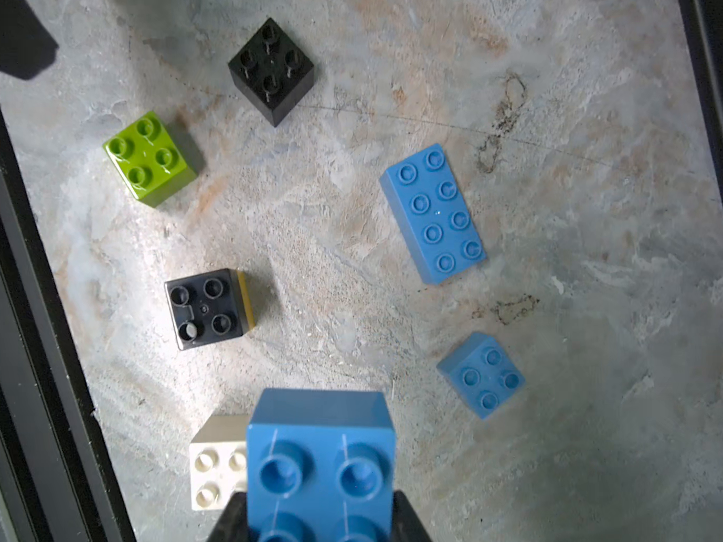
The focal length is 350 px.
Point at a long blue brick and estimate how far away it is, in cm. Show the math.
Location: (319, 435)
Edges: (247, 507), (392, 507)
Size in pixels = 392 - 247 = 145 px
Real size ~ 3.4 cm
Distance from the camera = focal length * real size / size in pixels = 350 * 3.4 / 145 = 8.2 cm
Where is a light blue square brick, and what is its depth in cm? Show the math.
Location: (479, 369)
Edges: (458, 393), (505, 353)
Size in pixels = sqrt((505 - 458)**2 + (393 - 353)**2) = 62 px
Real size ~ 3.2 cm
Distance from the camera = focal length * real size / size in pixels = 350 * 3.2 / 62 = 18.1 cm
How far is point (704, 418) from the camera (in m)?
0.224
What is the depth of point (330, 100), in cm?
19.8
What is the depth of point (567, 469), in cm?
22.3
